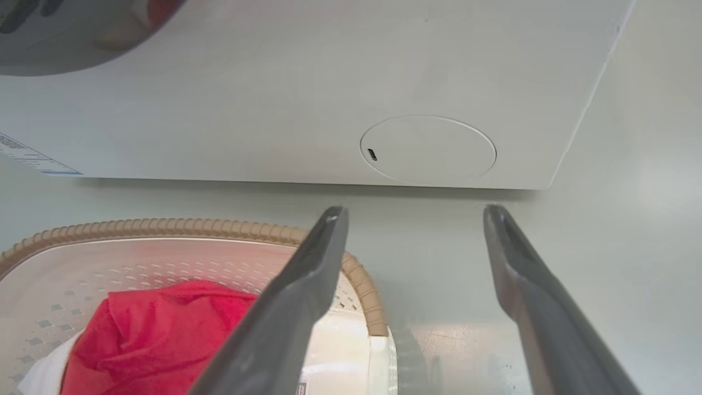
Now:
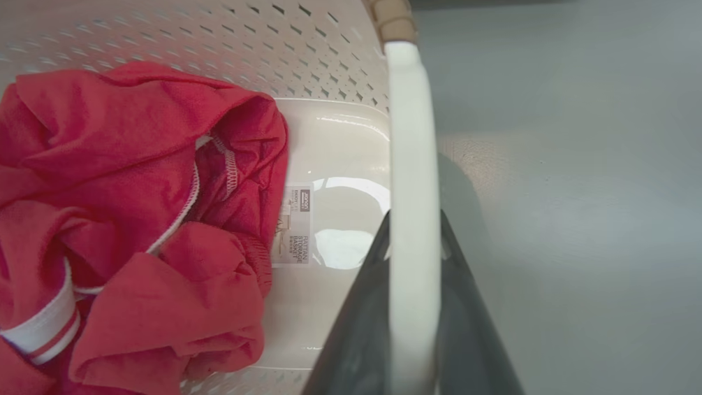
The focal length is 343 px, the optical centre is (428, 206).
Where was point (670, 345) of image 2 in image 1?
out of view
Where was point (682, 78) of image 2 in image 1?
[586, 304]
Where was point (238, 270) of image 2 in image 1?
out of view
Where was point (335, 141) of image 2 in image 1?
[326, 343]
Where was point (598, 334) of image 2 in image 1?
out of view
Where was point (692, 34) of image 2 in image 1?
[590, 271]
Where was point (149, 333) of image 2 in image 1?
out of view
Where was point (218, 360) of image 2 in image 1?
out of view
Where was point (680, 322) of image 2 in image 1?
out of view
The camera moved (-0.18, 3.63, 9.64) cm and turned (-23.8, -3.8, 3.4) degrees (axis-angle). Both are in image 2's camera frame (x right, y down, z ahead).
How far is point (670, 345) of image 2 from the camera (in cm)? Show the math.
Match in image 1: out of view, so can't triangulate
Depth by eye ~ 22.2 cm
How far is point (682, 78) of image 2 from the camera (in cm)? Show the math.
Match in image 1: (586, 304)
Lens distortion: small
With the camera's turn undone = (586, 304) rotated by (23.8, 3.8, -3.4) degrees = (612, 149)
Parallax in y = 149 - 78 = 71 px
Pixels from centre = 149 - 206 = -57 px
Depth = (focal length * move down - pixels from centre * move ahead) / parallax = (343 * 3.63 - (-57) * 9.64) / 71 = (1245.09 - (-549.48)) / 71 = 1794.57 / 71 = 25.3 cm
